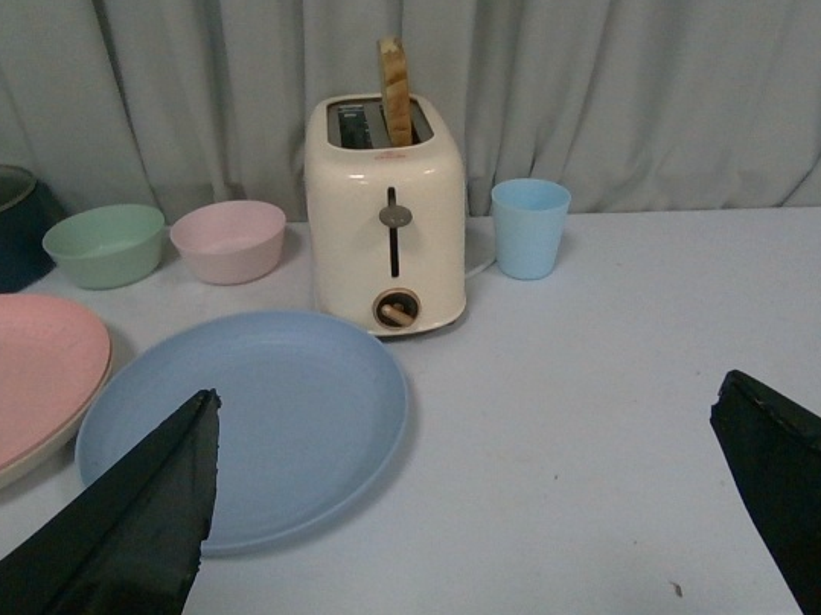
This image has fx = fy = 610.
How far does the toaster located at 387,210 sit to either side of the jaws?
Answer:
Left: 1.4 cm.
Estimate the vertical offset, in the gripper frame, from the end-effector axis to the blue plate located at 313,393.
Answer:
Down: 26.0 cm.
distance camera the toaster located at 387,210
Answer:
45.0 cm.
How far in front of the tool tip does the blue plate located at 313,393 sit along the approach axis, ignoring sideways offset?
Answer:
28.1 cm.
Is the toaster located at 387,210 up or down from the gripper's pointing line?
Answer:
Down.
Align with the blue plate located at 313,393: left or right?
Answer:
Left.
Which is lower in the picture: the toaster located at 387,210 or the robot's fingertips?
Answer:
The robot's fingertips.
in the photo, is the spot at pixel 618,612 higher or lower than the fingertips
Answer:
Lower.
